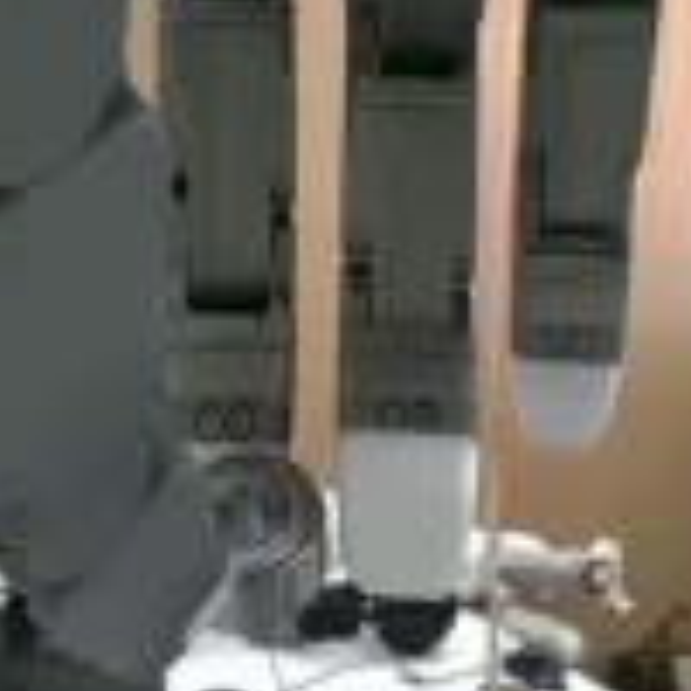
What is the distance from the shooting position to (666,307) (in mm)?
3412

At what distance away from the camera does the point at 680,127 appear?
3413mm

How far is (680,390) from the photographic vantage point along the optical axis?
3.443 m

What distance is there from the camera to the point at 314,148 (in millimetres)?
2875

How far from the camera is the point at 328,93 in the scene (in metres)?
2.890

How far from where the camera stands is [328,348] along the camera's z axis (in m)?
2.887
